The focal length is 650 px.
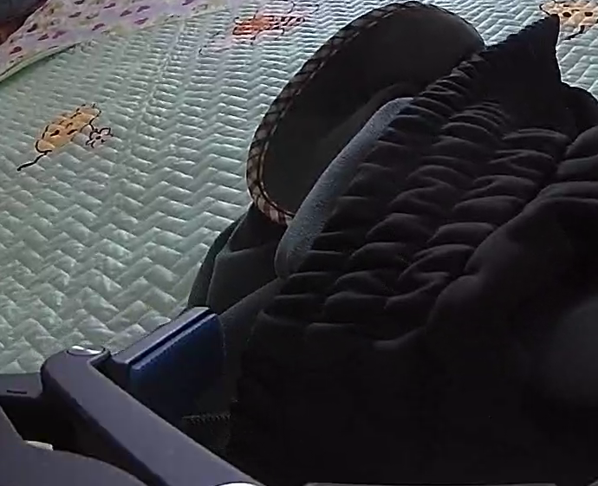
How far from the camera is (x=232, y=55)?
0.777 m

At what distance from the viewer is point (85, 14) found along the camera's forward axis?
4.000ft

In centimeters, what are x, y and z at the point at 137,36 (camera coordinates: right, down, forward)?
(-26.2, -31.1, 96.2)

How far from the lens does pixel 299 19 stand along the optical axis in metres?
0.837

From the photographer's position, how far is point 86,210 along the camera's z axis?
550mm

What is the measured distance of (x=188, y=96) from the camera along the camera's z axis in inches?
27.42

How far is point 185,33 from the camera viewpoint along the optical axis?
2.997ft

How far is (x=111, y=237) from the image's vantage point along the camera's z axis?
50.6 centimetres

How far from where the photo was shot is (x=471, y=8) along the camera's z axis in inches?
28.24

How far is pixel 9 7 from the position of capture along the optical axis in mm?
2079

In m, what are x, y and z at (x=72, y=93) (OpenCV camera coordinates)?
(-0.304, -0.185, 0.804)

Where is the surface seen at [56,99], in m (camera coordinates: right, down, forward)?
(-0.327, -0.178, 0.806)
